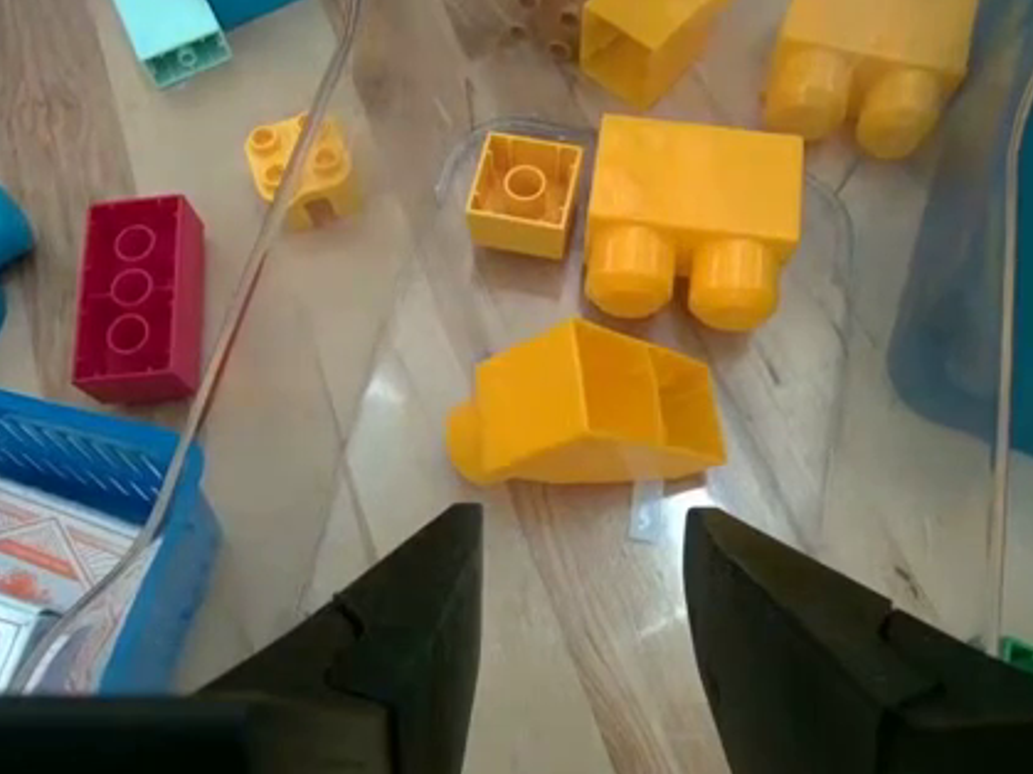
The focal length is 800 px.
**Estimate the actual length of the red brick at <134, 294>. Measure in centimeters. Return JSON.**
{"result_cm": 6.9}

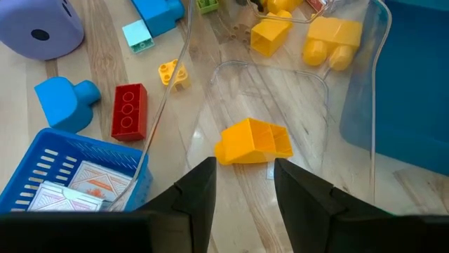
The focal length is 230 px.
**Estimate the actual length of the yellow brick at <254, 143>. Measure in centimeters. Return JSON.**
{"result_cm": 7.4}

